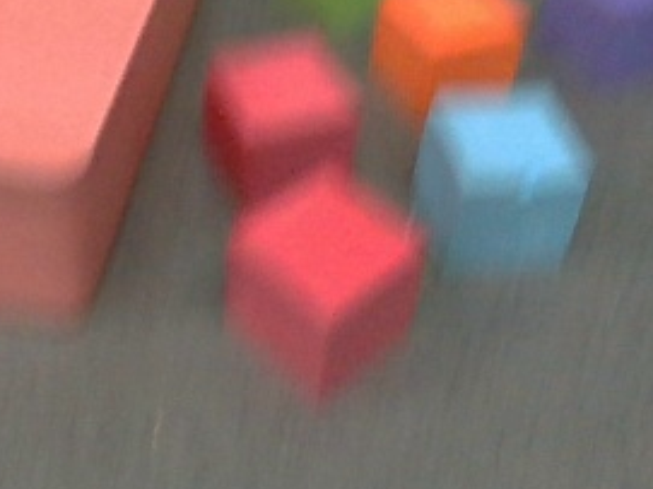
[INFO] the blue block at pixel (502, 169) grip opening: 86 millimeters
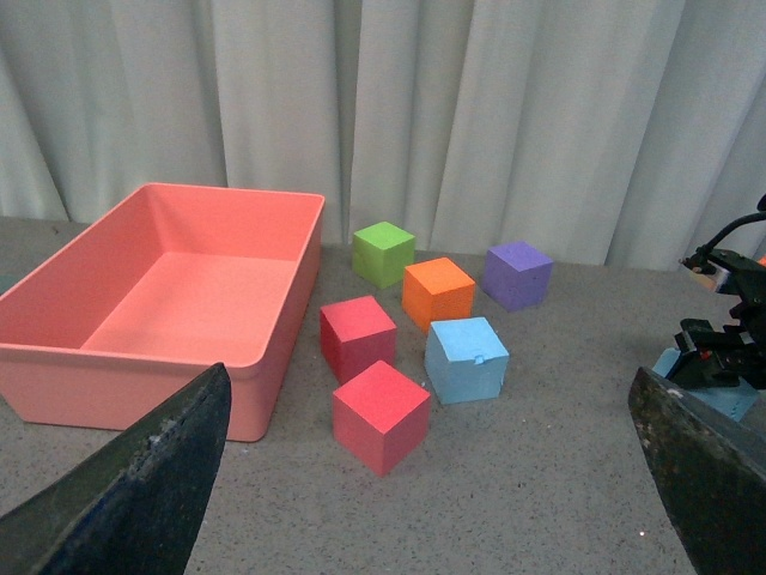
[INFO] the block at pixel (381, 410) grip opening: 83 millimeters
